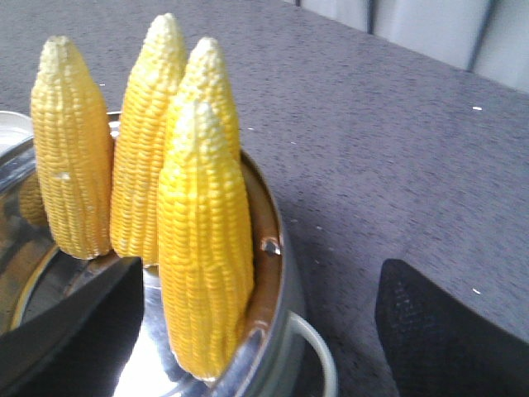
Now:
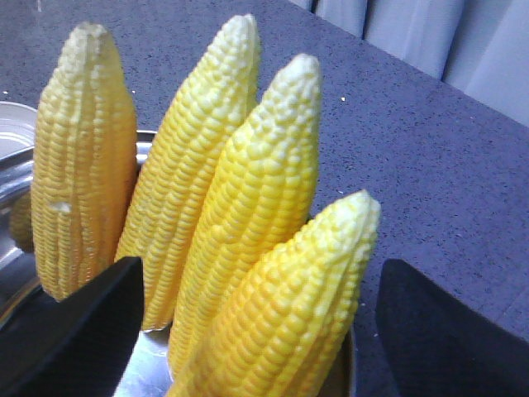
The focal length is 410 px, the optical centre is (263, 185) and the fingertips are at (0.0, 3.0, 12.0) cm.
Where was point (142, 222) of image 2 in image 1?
[124, 178]
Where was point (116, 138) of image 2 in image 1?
[92, 117]
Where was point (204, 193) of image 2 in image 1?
[163, 148]
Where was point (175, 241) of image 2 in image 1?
[152, 188]
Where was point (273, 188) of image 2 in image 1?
[203, 133]
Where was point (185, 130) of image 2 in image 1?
[140, 103]
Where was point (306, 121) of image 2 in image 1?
[217, 83]
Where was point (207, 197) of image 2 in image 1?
[165, 149]
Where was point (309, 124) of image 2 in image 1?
[220, 85]
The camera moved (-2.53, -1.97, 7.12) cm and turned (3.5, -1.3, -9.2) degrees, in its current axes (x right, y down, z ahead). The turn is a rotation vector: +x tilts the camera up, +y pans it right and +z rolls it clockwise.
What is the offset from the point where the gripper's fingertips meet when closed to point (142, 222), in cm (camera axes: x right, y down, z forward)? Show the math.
Match in image 1: (124, 178)
Lens distortion: small
Corrected for the turn = (124, 178) rotated by (-3.5, 1.3, 9.2) degrees = (135, 182)
Shift in y = 182 - 222 = -40 px
Pixels from centre = 182 - 185 = -3 px
Depth = (focal length · move down - pixels from centre · move ahead) / shift = (410 · (-1.97) - (-3) · 7.12) / (-40) = (-807.7 - (-21.36)) / (-40) = -786.34 / (-40) = 19.7 cm
Right of the camera = (x - centre x) · depth / focal length = (142 - 263) · 19.7 / 410 = -5.8 cm
Down from the camera = (y - centre y) · depth / focal length = (222 - 185) · 19.7 / 410 = 1.8 cm
From the fingertips = (right, down, depth) - fingertips = (-5.8, 1.8, 19.7) - (0.0, 3.0, 12.0) = (-5.8, -1.2, 7.7) cm
Between the fingers? no
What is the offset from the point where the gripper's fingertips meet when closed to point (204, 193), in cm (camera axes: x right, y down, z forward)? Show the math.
Match in image 1: (163, 148)
Lens distortion: small
Corrected for the turn = (163, 148) rotated by (-3.5, 1.3, 9.2) degrees = (178, 159)
Shift in y = 159 - 193 = -34 px
Pixels from centre = 159 - 185 = -26 px
Depth = (focal length · move down - pixels from centre · move ahead) / shift = (410 · (-1.97) - (-26) · 7.12) / (-34) = (-807.7 - (-185.12)) / (-34) = -622.58 / (-34) = 18.3 cm
Right of the camera = (x - centre x) · depth / focal length = (204 - 263) · 18.3 / 410 = -2.6 cm
Down from the camera = (y - centre y) · depth / focal length = (193 - 185) · 18.3 / 410 = 0.4 cm
From the fingertips = (right, down, depth) - fingertips = (-2.6, 0.4, 18.3) - (0.0, 3.0, 12.0) = (-2.6, -2.6, 6.3) cm
Between the fingers? no
